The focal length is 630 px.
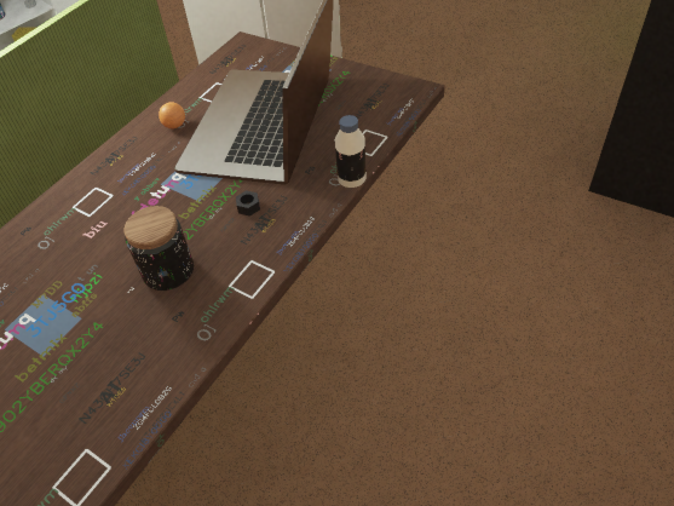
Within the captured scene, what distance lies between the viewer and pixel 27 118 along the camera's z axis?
4.503 ft

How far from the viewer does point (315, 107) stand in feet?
4.04

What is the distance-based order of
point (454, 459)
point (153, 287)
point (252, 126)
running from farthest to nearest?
point (454, 459) > point (252, 126) > point (153, 287)

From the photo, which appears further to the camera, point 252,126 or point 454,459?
point 454,459

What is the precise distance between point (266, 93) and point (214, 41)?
1.03 m

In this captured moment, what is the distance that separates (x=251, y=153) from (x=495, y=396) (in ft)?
3.60

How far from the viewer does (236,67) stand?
138.3 centimetres

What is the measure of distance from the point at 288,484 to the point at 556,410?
0.77 meters

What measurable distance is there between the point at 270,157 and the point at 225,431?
981 millimetres

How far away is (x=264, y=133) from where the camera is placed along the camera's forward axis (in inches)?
47.34

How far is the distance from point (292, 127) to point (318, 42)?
191mm

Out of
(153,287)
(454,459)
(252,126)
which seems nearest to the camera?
(153,287)

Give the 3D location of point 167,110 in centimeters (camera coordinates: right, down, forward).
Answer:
(-33.5, -28.1, 121.3)

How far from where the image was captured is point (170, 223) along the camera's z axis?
91.8 centimetres

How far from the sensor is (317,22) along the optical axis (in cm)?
108.2

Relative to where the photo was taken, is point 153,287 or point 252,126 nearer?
point 153,287

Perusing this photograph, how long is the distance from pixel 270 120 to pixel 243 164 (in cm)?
13.1

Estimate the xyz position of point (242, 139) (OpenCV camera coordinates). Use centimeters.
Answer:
(-18.2, -21.8, 119.5)

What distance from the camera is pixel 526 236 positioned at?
7.345ft

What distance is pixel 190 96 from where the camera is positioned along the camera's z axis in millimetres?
1323

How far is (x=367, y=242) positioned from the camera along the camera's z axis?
2261 millimetres

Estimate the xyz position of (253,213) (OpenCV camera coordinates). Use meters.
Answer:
(-0.145, -0.068, 1.080)
